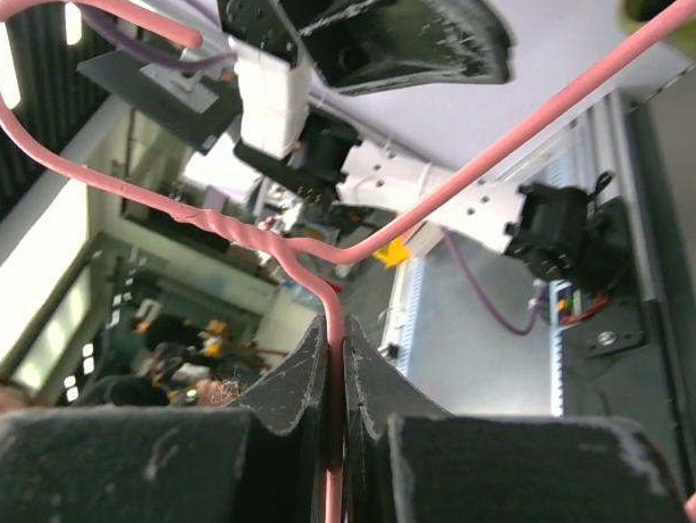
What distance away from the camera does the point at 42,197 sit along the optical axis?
12.776ft

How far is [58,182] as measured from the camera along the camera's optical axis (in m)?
4.000

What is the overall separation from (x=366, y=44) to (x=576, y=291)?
0.502 meters

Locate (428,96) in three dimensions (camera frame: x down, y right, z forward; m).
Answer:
(-0.269, 0.131, 0.721)

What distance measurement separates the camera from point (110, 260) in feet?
16.242

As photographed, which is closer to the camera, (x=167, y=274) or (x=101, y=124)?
(x=101, y=124)

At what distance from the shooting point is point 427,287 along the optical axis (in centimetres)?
91.3

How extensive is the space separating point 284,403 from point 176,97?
79.0cm

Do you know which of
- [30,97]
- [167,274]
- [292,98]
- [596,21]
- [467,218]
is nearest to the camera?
[292,98]

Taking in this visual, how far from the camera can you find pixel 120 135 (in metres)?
4.830

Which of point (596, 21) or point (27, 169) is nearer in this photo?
point (596, 21)

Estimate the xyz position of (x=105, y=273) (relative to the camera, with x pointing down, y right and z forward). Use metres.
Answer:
(0.132, -2.692, 4.905)

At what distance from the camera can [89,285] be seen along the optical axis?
4.816m

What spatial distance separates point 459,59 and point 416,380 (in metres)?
0.749

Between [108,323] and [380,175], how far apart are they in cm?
508.7

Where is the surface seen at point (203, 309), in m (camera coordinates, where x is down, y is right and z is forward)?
(0.555, -1.656, 5.112)

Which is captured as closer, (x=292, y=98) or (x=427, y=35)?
(x=427, y=35)

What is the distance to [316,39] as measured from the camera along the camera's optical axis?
0.467 ft

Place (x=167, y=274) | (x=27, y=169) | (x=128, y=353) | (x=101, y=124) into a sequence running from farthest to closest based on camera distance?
(x=167, y=274), (x=128, y=353), (x=101, y=124), (x=27, y=169)

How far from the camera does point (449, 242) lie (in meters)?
0.910

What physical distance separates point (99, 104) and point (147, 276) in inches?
73.34

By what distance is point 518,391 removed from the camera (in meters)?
0.560

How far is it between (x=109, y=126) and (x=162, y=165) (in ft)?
2.699
